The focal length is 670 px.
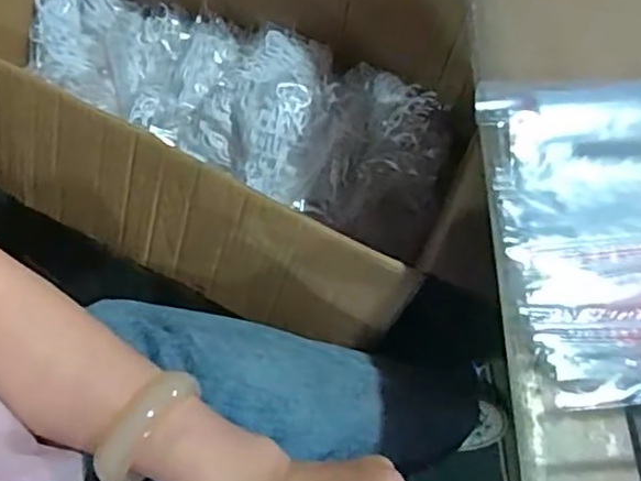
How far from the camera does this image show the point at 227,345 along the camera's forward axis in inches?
20.53

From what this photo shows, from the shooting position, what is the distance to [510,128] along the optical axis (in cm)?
45.2

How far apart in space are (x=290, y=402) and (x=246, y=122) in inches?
14.12

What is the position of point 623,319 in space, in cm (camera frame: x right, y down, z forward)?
(18.3, 4.8, 41.4)

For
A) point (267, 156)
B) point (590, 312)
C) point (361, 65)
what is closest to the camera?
point (590, 312)

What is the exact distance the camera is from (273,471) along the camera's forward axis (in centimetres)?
33.2

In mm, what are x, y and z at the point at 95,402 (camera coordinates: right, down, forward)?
(-117, 84, 342)

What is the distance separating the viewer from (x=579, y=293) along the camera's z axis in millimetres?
417

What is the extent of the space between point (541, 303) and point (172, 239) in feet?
1.121

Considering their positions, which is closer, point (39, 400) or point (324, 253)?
point (39, 400)

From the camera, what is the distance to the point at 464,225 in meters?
0.536

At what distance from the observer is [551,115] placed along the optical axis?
1.494 feet

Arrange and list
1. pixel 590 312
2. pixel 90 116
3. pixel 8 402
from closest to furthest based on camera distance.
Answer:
pixel 8 402
pixel 590 312
pixel 90 116

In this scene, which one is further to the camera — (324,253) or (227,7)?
(227,7)

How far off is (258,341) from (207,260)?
0.114 meters

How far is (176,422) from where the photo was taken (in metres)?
0.347

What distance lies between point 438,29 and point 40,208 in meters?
0.465

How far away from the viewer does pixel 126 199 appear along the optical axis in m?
0.610

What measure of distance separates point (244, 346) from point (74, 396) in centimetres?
19.9

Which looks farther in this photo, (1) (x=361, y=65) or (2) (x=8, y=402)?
(1) (x=361, y=65)

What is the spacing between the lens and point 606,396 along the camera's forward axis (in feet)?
1.308

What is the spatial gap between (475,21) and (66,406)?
404mm

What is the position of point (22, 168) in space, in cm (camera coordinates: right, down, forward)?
(-28.7, -6.9, 63.4)
